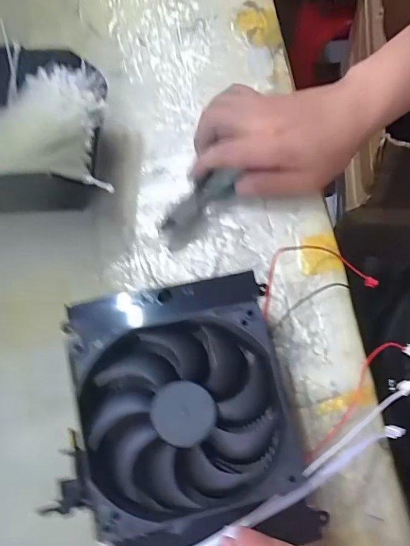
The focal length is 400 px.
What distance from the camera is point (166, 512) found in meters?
0.201

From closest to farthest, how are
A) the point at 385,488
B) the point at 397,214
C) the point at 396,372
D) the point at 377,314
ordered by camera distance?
the point at 385,488
the point at 396,372
the point at 377,314
the point at 397,214

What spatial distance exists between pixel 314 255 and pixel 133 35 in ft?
0.987

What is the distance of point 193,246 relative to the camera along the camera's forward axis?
0.371m

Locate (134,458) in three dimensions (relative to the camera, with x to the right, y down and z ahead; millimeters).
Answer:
(-41, 113, 224)

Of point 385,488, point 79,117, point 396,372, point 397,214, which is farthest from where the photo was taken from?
point 397,214

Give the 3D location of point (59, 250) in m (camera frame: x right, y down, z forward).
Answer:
(-0.123, -0.007, 0.401)

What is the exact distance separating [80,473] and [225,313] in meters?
0.125

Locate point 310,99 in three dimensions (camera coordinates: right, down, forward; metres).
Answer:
(0.093, -0.131, 0.364)

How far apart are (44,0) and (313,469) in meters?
0.548

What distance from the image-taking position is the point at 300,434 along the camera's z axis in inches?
11.14

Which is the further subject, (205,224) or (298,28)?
(298,28)

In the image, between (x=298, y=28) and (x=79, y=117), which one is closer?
(x=79, y=117)

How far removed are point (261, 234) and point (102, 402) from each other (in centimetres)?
20.5

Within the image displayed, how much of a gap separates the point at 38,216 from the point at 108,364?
0.718ft

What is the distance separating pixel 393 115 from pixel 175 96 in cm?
21.0

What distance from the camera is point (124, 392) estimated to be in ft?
0.786

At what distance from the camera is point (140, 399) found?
0.236 metres

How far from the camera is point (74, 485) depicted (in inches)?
8.33

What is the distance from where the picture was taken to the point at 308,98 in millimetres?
365

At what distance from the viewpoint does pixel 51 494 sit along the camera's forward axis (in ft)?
0.980

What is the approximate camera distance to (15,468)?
316mm

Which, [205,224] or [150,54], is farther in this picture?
[150,54]
